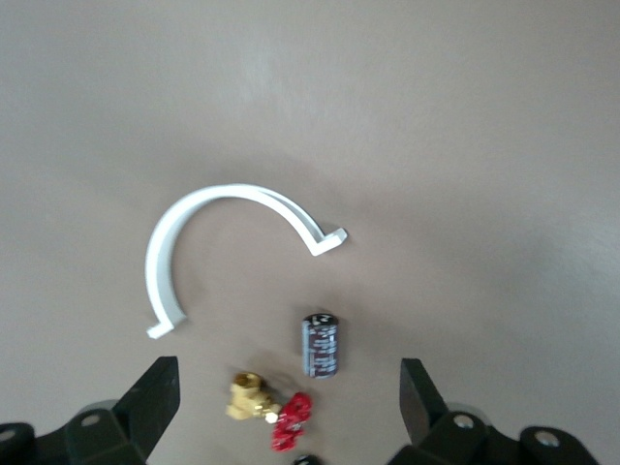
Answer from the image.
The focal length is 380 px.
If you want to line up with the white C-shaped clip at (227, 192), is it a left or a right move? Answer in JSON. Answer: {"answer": "left"}
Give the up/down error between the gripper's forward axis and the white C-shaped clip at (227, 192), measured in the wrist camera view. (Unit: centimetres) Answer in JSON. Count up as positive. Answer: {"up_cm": 8.5}
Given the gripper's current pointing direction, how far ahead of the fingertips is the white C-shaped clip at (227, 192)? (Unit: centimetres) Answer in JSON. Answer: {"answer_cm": 14.5}
